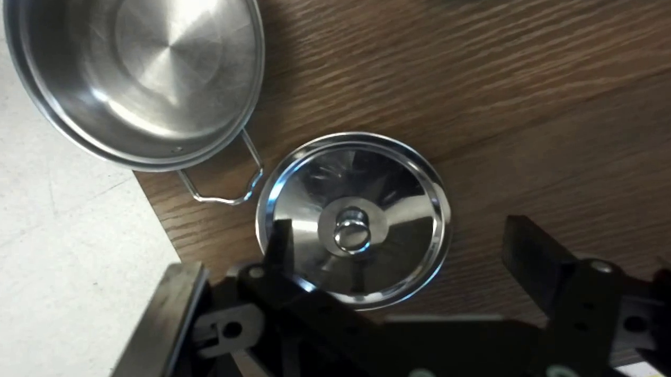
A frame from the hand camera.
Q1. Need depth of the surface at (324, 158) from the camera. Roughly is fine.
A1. 18 cm

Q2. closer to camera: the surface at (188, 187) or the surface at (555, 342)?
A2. the surface at (555, 342)

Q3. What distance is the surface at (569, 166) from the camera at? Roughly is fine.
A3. 18 cm

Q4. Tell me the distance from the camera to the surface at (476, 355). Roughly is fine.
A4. 9 cm

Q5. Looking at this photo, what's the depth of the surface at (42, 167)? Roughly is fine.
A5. 94 cm

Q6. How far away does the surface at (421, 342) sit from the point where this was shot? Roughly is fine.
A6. 9 cm

